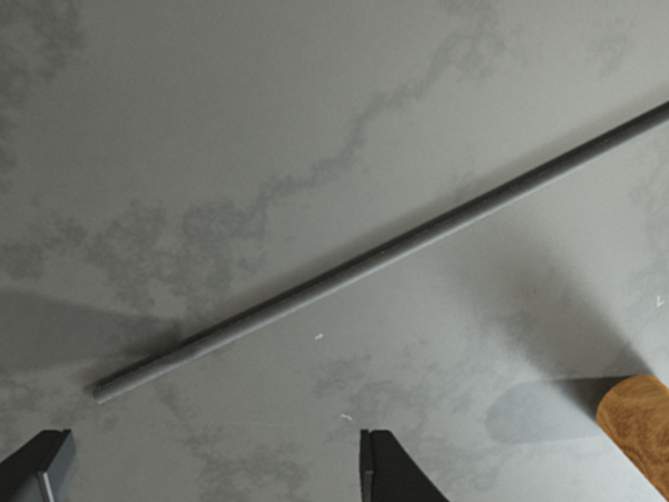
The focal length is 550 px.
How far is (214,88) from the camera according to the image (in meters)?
0.157

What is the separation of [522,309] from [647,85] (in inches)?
3.51

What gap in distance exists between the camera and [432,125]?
0.175m

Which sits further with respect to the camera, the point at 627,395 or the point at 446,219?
the point at 627,395

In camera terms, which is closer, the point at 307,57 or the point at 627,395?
the point at 307,57

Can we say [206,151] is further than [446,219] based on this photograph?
No

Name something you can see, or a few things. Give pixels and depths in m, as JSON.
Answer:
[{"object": "cylinder", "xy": [648, 432], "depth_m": 0.222}]

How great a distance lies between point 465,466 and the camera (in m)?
0.246

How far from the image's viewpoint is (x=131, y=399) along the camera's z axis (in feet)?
0.638

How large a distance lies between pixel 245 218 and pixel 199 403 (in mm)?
75

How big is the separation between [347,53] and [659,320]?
0.174m

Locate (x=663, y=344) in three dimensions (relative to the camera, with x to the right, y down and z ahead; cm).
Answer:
(14.2, 4.0, 23.9)

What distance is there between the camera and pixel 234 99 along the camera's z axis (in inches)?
6.26

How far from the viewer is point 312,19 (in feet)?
0.507

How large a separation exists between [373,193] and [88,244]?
0.091 meters

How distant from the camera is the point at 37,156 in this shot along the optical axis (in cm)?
15.4

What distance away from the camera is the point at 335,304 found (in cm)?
19.6

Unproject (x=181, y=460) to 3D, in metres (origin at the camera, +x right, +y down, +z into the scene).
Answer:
(-0.059, 0.081, 0.211)
